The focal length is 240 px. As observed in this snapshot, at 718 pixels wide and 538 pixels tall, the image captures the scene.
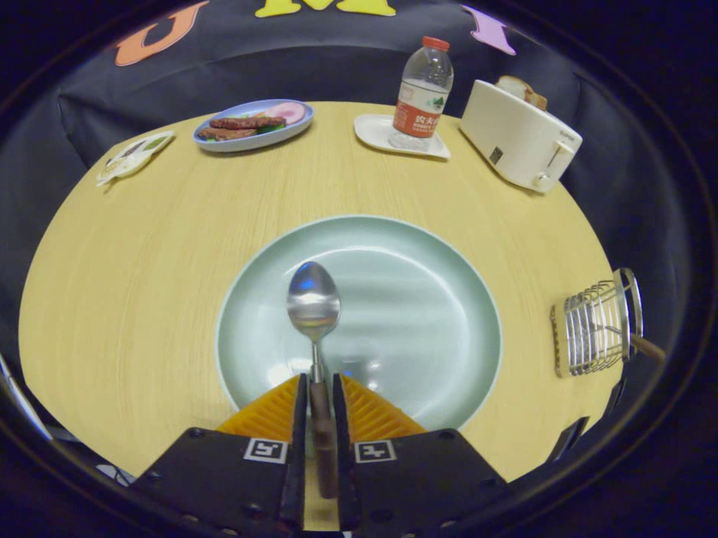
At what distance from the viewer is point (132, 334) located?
0.139 meters

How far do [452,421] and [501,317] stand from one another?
11.7cm

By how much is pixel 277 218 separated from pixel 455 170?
0.875ft

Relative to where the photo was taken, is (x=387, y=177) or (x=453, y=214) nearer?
(x=453, y=214)

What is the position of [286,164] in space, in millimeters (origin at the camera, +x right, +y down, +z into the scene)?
(-89, -159, 277)

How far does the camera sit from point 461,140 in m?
0.378

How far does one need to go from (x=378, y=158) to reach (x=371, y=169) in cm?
3.4

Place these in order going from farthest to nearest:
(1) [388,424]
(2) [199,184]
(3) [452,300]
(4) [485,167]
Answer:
(4) [485,167] > (2) [199,184] > (3) [452,300] > (1) [388,424]

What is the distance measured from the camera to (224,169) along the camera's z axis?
0.265 meters

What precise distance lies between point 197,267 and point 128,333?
11.0 cm

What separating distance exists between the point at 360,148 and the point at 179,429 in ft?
1.424

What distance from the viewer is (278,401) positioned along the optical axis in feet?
0.334

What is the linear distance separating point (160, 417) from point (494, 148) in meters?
0.569

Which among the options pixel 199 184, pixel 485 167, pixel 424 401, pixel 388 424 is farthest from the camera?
pixel 485 167

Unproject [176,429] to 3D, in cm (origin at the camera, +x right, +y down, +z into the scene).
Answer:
(-14.2, 15.3, 10.6)

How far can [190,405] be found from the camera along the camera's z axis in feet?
0.402

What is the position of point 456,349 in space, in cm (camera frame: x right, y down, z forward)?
(7.9, 7.1, 17.0)

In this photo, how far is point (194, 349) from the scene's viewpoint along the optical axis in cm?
14.8

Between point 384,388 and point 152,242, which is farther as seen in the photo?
point 152,242

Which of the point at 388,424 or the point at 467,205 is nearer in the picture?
the point at 388,424

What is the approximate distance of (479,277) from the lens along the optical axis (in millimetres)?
182

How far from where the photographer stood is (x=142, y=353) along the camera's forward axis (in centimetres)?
13.3

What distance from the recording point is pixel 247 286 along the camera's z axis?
157 mm
